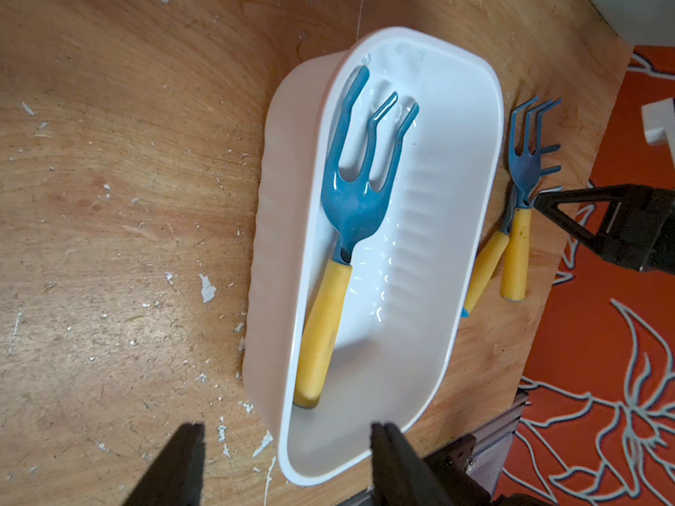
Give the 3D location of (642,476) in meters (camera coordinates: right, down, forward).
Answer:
(0.464, 0.322, 0.680)

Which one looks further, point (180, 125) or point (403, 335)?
point (403, 335)

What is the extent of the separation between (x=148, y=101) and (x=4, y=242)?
85mm

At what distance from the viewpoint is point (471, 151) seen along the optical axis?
272mm

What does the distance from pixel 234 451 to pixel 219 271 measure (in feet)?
0.449

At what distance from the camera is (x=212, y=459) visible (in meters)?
0.262

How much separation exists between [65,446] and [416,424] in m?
0.387

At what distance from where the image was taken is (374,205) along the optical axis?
10.70 inches

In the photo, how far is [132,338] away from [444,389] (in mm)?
407

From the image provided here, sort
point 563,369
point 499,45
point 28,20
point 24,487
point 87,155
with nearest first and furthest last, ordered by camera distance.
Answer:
point 28,20, point 87,155, point 24,487, point 499,45, point 563,369

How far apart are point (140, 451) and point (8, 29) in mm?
215

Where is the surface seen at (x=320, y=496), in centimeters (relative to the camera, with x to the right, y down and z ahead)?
(-1.9, 21.8, 37.5)

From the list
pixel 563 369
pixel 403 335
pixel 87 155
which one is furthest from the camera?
pixel 563 369

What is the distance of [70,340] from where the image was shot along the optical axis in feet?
0.558

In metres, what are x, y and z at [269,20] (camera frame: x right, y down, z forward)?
(-0.037, -0.118, 0.192)

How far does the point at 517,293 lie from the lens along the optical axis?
496mm

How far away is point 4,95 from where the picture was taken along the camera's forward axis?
0.409 feet

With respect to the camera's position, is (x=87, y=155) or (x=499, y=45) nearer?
(x=87, y=155)

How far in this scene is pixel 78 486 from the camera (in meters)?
0.197

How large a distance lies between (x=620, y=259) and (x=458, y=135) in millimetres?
217

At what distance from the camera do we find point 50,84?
134 millimetres

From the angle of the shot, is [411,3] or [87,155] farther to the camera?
[411,3]

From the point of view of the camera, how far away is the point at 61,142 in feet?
0.468
